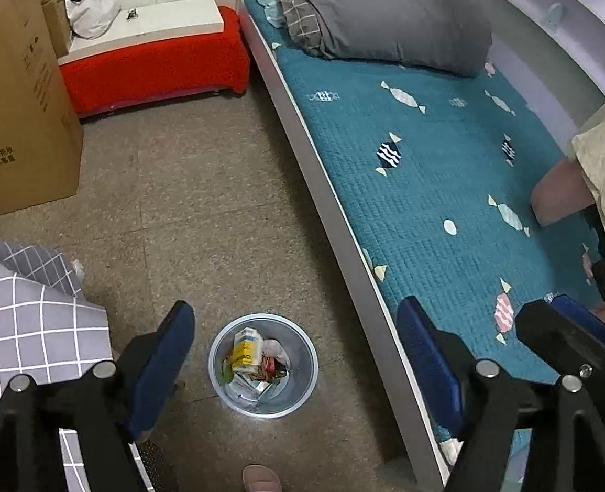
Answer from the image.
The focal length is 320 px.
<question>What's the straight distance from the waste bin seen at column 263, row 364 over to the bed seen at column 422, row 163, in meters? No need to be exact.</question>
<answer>0.72</answer>
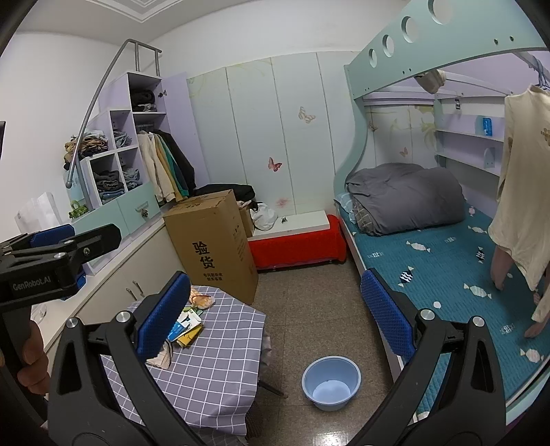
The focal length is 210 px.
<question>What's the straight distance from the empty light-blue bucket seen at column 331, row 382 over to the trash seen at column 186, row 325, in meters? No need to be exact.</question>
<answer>0.83</answer>
